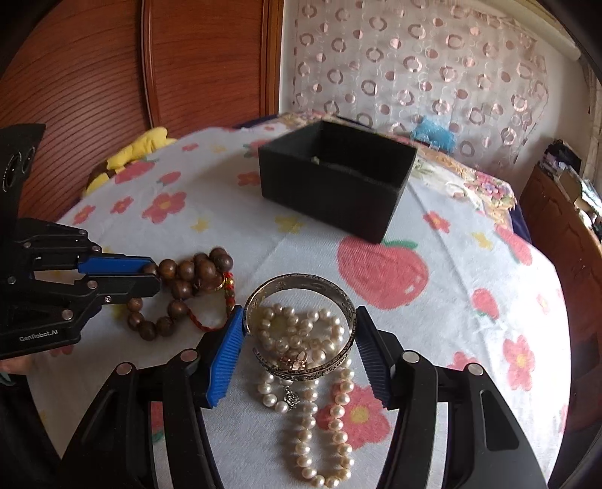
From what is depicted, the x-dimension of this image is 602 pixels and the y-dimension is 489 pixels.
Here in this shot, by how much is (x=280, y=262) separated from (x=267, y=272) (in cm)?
1.3

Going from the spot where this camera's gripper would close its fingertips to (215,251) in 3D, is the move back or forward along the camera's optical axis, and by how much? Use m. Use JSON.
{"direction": "forward", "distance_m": 0.027}

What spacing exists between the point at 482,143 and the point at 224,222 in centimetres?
210.2

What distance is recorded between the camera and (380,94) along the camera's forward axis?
154.0 cm

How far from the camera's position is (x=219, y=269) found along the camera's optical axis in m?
0.150

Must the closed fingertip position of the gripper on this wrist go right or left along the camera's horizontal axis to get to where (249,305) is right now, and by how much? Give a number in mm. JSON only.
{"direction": "left", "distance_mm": 28}

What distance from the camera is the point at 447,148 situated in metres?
1.450

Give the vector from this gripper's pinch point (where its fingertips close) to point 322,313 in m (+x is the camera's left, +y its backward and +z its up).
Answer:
(-0.013, -0.014, -0.001)

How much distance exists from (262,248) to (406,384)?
0.147m

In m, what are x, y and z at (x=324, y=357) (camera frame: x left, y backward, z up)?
(-0.014, -0.121, -0.058)

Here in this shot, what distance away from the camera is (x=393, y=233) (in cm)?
20.5

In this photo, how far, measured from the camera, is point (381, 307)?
15.3 centimetres

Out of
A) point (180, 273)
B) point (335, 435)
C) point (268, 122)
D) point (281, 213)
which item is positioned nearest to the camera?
point (335, 435)

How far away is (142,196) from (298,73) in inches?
87.06

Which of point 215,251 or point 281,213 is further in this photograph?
point 281,213

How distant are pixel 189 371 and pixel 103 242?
21.4 cm

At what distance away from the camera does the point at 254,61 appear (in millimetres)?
914

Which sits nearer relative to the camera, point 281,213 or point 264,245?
point 264,245

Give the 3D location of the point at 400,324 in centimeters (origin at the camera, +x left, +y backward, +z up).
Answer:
(-6.9, -14.4, -4.9)

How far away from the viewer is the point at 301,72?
5.550ft

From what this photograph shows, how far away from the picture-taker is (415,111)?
149.5 cm

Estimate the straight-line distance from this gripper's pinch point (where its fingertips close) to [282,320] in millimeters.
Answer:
16

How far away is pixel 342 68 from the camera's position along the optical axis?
1.517 metres

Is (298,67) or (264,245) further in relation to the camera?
(298,67)

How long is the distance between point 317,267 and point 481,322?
0.482 feet

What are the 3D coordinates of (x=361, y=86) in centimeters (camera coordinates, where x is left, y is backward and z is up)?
(-53.1, -156.2, 143.7)

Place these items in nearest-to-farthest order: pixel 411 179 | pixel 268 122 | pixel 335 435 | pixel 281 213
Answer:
pixel 335 435, pixel 281 213, pixel 411 179, pixel 268 122
